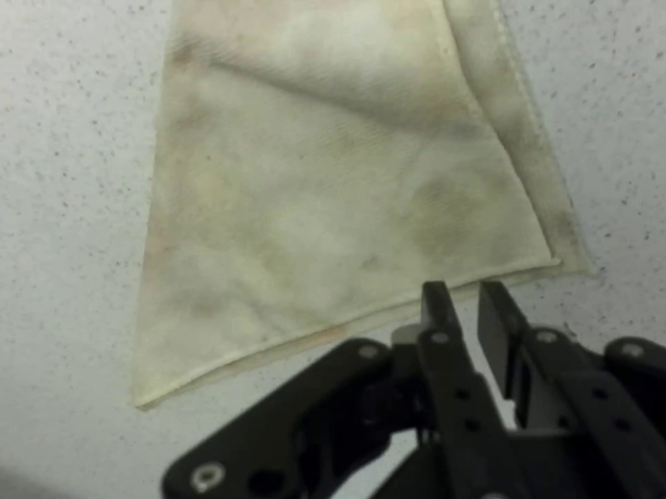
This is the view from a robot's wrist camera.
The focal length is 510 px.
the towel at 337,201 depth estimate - 24.4 cm
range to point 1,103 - 25.3 cm
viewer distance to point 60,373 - 35.1 cm
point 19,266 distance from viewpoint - 30.7 cm
